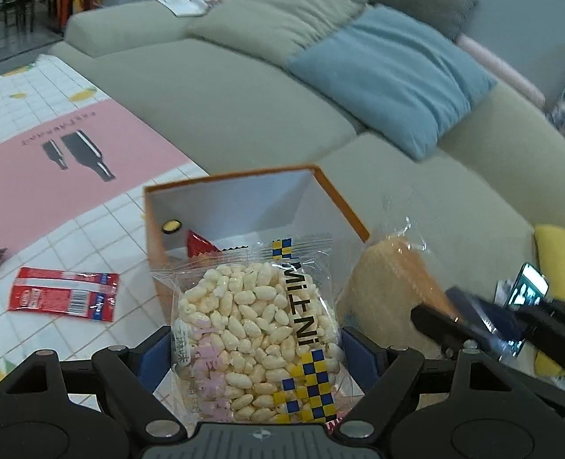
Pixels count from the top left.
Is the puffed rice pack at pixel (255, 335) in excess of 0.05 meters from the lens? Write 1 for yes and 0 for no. 1
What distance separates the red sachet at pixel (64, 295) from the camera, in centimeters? 30.5 centimeters
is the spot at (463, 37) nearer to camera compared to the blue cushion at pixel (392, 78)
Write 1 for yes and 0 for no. 0
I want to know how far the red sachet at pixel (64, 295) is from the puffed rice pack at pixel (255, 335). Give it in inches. 11.6 inches
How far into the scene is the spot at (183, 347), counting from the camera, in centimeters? 11.9 centimeters
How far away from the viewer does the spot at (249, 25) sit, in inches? 33.1 inches
